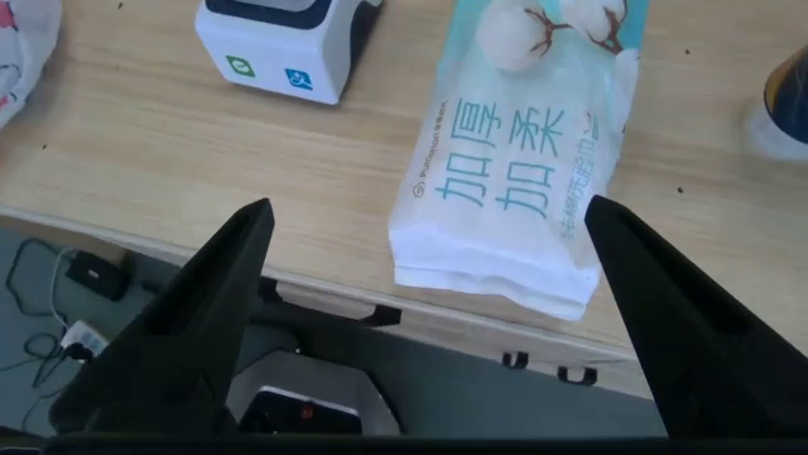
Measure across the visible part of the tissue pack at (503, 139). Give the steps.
Actual size ≈ 10.3 cm
Endpoints: (423, 124), (617, 162)
Size in pixels = sqrt((617 - 423)^2 + (162 - 124)^2) = 198 px
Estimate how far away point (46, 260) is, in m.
1.304
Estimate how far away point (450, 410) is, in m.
1.104
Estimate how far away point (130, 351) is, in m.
0.071
